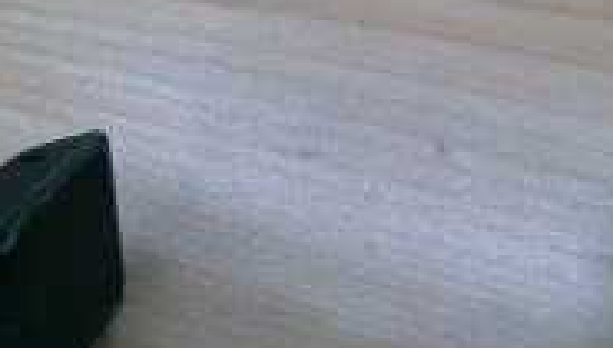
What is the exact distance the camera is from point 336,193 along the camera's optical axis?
10.7cm

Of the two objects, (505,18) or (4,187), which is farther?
(505,18)

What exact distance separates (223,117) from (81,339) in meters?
0.044

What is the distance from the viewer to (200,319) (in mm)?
100

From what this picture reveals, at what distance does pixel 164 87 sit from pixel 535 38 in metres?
0.061

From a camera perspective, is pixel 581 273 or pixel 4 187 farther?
pixel 581 273

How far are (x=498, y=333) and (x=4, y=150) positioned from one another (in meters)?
0.078

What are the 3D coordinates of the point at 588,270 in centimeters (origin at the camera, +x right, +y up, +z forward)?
(4.0, -1.4, 10.0)

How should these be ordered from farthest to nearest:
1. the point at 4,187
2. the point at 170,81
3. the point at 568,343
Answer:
the point at 170,81 → the point at 568,343 → the point at 4,187

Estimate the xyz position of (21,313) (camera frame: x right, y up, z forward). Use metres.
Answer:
(-0.026, -0.013, 0.069)

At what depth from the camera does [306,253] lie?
0.339ft

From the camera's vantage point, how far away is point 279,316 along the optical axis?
0.100 m

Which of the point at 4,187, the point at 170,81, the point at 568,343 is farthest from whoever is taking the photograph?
the point at 170,81

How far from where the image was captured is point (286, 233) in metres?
0.105

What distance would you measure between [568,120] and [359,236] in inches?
1.50

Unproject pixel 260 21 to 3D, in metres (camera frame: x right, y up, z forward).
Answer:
(-0.008, 0.026, 0.121)

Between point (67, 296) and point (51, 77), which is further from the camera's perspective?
point (51, 77)

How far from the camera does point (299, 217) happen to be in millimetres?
106

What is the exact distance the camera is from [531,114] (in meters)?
0.111

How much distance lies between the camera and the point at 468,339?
9.7cm

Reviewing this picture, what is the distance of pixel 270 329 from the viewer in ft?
0.325

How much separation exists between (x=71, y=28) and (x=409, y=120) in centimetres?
5.8

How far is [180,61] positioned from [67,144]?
0.037 metres
